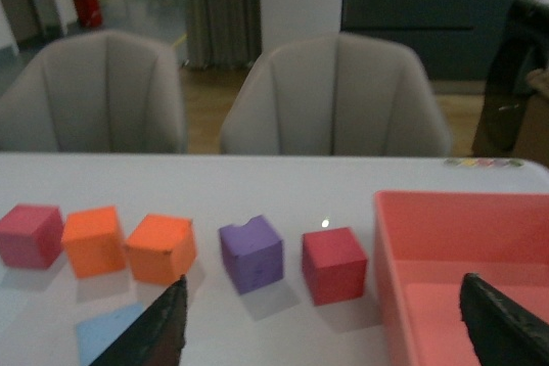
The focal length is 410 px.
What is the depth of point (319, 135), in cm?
94.0
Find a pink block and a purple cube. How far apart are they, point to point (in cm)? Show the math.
Pink block: pixel (26, 236), depth ≈ 49.3 cm
Purple cube: pixel (250, 246), depth ≈ 45.6 cm
Offset in the image plane ≈ 27.7 cm
Depth offset = 49.3 − 45.6 = 3.7 cm
Distance = √(offset in the image plane² + depth offset²) = √(27.7² + 3.7²) = 27.9 cm
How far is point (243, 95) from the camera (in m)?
0.881
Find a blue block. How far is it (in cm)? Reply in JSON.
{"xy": [96, 333], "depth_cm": 38.7}
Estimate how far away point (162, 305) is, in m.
0.088
